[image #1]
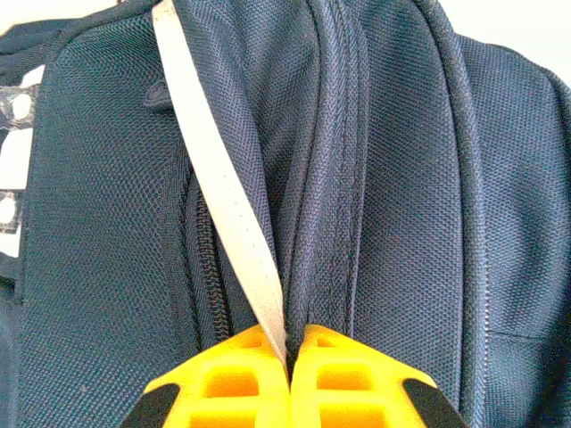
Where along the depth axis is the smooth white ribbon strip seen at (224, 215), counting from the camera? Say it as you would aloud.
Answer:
Eight centimetres.
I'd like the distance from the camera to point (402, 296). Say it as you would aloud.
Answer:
Nine centimetres.
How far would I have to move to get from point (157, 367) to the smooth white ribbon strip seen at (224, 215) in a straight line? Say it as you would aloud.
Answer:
Six centimetres.
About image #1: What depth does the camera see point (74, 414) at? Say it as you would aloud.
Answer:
Eleven centimetres.
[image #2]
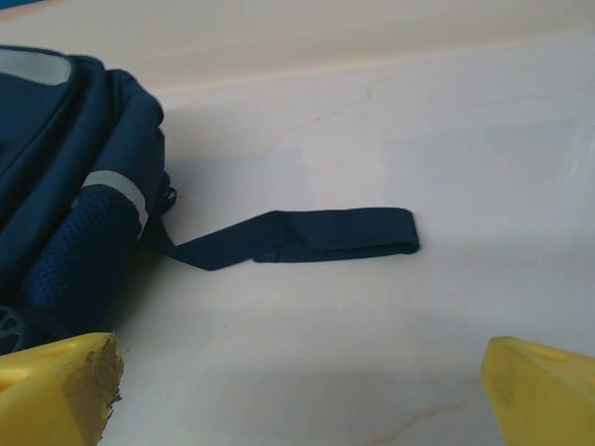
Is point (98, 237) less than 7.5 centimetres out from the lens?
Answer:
No.
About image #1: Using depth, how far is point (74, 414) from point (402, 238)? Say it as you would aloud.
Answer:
Eleven centimetres.
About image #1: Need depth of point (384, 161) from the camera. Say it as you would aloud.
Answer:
Ten centimetres.
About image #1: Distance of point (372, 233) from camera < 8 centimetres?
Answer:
No.
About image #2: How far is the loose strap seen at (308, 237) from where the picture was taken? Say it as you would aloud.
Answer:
Twenty-three centimetres.
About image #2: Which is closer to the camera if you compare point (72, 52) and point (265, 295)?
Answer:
Point (265, 295).
